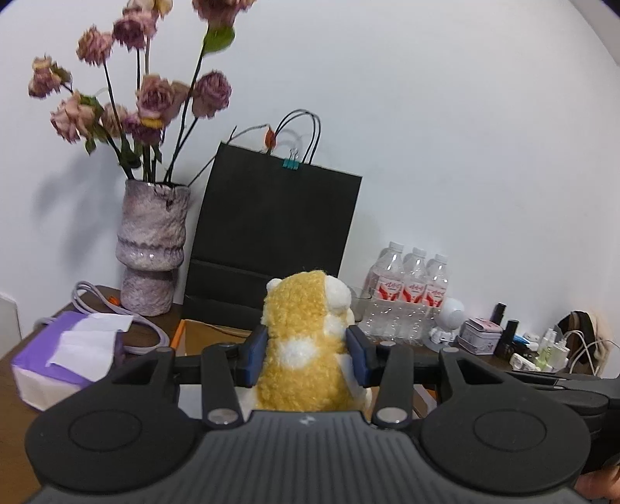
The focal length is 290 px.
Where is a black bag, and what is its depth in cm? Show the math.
Location: (270, 221)
Opposite edges: (196, 227), (340, 263)
Span in pixels = √((340 − 196)² + (263 − 227)²) = 148 px
Actual span ≈ 24.6 cm
Distance from the camera = focal length × actual span ÷ span in pixels = 290 × 24.6 ÷ 148 = 48.2 cm
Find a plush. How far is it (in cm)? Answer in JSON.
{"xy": [306, 373], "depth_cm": 12.1}
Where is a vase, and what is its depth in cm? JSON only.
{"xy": [151, 233], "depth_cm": 41.9}
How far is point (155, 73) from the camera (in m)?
0.450
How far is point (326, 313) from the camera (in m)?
0.146
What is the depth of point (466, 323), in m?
0.700
